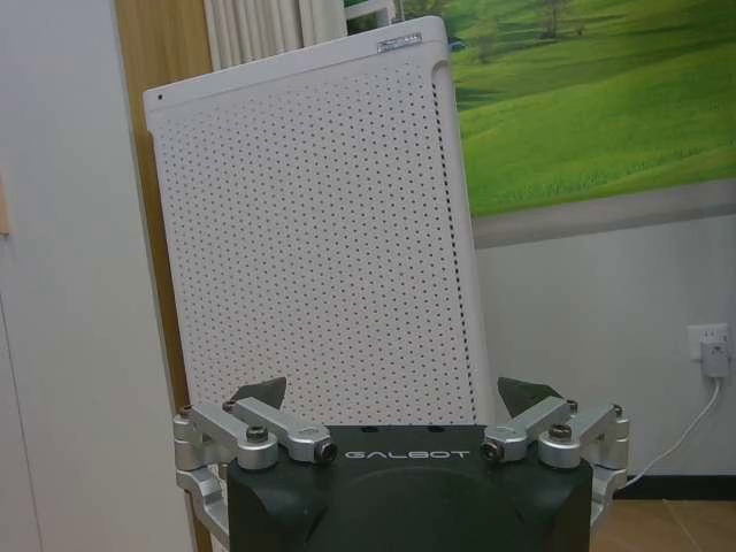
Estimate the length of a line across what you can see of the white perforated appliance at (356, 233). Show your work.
Actual size ≈ 54.0 cm
Edges: (171, 259), (468, 218)
Apparent size = √((468 − 171)² + (259 − 218)²) = 300 px
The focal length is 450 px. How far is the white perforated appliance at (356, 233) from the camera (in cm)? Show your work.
Depth = focal length × actual size / apparent size = 450 × 54.0 / 300 = 81.0 cm
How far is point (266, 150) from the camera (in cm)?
77.2
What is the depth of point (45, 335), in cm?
95.7
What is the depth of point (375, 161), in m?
0.73
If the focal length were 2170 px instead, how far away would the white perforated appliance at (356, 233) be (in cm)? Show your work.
Depth = focal length × actual size / apparent size = 2170 × 54.0 / 300 = 390.6 cm
